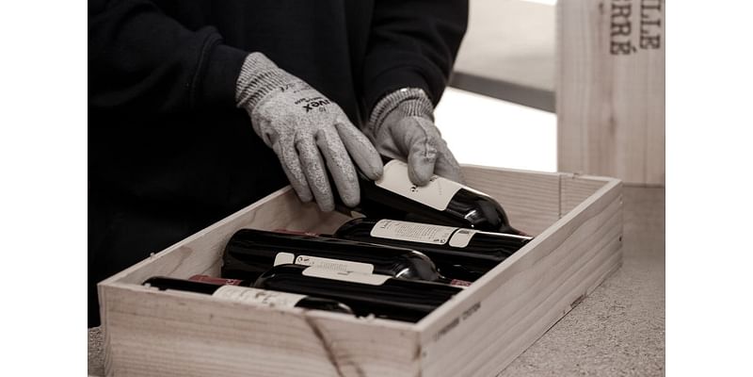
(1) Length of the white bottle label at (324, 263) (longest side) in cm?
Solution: 10 cm
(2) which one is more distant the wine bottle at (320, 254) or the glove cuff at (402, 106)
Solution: The glove cuff
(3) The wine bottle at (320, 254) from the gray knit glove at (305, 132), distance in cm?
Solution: 22 cm
